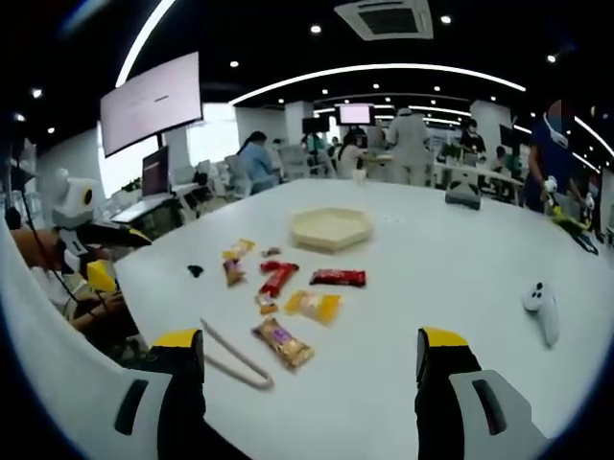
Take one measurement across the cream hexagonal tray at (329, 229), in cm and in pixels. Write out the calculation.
True size: about 20.0 cm
Opposite edges: (292, 229), (372, 229)
Size in the image = 372 - 292 = 80 px
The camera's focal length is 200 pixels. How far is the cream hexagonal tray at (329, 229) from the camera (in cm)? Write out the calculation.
Depth = focal length * true size / size in the image = 200 * 20.0 / 80 = 50.0 cm
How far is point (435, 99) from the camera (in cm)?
411.8
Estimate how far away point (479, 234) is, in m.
0.445
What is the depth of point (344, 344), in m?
0.227
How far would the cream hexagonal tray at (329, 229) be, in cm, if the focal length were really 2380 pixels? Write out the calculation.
Depth = focal length * true size / size in the image = 2380 * 20.0 / 80 = 595.0 cm
